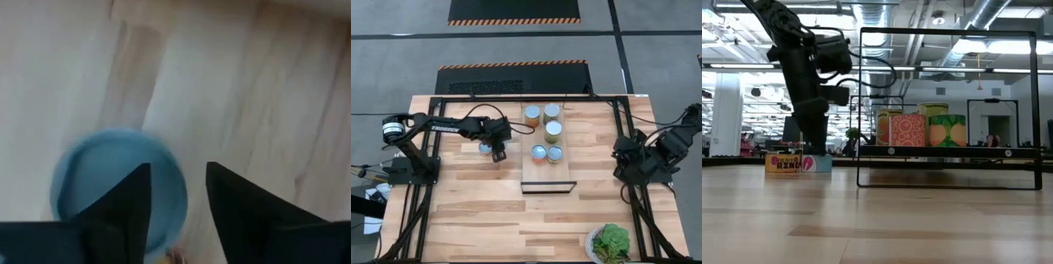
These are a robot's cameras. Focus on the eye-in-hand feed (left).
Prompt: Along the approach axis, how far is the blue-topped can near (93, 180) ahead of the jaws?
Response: Roughly 1.6cm ahead of the tips.

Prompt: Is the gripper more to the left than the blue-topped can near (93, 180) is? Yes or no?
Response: No.

